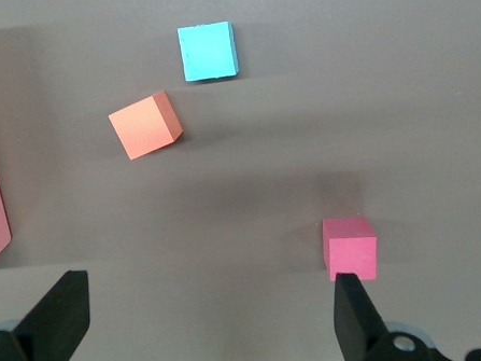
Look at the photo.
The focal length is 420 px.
The lateral offset of the block at (146, 125) from the gripper fingertips is 4 in to the left.
Judging by eye, the block at (146, 125) is 19 in from the camera.
In the wrist camera frame, the gripper points at the block at (146, 125) by going up.
